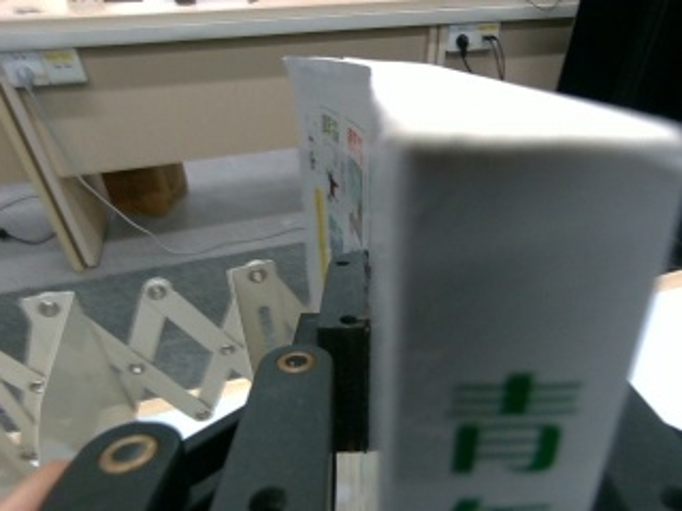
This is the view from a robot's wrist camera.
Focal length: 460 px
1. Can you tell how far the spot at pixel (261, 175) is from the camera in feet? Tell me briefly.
Roughly 6.7 feet from the viewpoint.
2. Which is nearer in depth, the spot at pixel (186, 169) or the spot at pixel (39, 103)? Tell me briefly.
The spot at pixel (39, 103) is closest.
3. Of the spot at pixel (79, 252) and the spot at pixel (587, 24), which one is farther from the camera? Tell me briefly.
The spot at pixel (79, 252) is farther.
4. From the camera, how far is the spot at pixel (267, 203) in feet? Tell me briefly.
It's 6.1 feet away.
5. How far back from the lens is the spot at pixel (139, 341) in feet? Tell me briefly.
Roughly 0.9 feet from the viewpoint.
